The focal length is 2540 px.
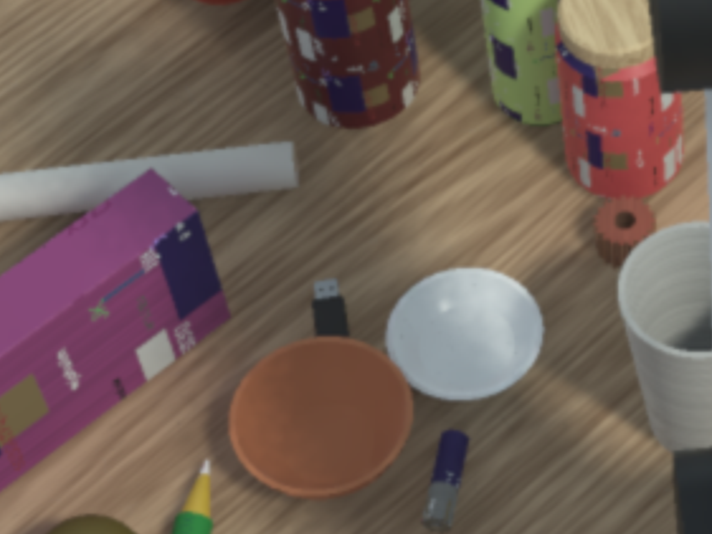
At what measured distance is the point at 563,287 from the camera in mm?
1298

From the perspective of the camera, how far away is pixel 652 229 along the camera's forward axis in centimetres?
128.3

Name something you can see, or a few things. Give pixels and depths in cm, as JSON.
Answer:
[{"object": "bowl", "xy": [320, 416], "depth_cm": 126.8}]

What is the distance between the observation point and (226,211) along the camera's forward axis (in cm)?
135.1

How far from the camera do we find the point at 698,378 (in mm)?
1150

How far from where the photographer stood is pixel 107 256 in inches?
48.25
